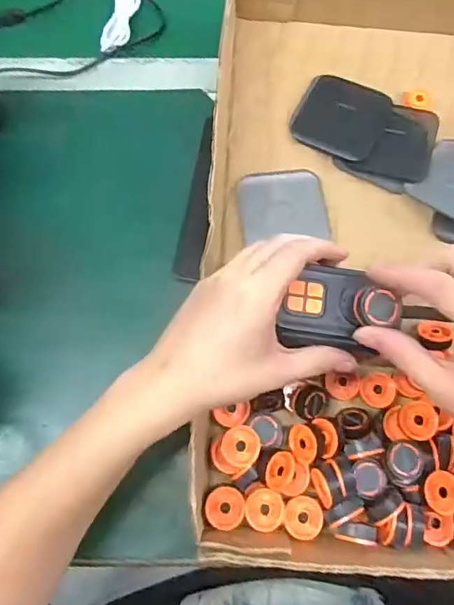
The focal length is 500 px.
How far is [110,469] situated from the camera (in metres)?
0.302

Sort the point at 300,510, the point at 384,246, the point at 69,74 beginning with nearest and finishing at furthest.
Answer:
the point at 300,510 → the point at 384,246 → the point at 69,74

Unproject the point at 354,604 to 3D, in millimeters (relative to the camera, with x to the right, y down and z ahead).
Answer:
(113, 266, 471)

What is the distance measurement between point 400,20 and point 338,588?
53.5 centimetres

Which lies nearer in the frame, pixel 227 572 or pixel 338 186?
pixel 338 186

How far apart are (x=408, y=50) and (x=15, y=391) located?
461mm

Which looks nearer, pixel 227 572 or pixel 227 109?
pixel 227 109

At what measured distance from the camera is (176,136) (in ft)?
1.484

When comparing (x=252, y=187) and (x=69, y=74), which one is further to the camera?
(x=69, y=74)

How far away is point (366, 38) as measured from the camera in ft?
1.518

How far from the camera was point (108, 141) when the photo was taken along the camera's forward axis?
0.449 m

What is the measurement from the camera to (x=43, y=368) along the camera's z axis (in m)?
0.406

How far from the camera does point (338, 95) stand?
43.6 centimetres

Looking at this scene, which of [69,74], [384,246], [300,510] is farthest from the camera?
[69,74]

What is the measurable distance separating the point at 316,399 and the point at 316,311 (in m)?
0.089

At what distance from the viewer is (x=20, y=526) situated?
1.010 feet

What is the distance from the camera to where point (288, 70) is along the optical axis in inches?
17.88

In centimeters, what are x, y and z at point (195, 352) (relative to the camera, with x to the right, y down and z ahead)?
(-1.8, 2.8, 29.0)

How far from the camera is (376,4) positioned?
1.460 ft

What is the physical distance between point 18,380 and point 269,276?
0.733 ft

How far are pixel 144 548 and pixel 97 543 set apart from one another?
0.108 feet

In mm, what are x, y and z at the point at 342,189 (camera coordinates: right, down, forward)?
(100, -99, 429)

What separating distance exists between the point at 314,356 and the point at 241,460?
0.302 feet
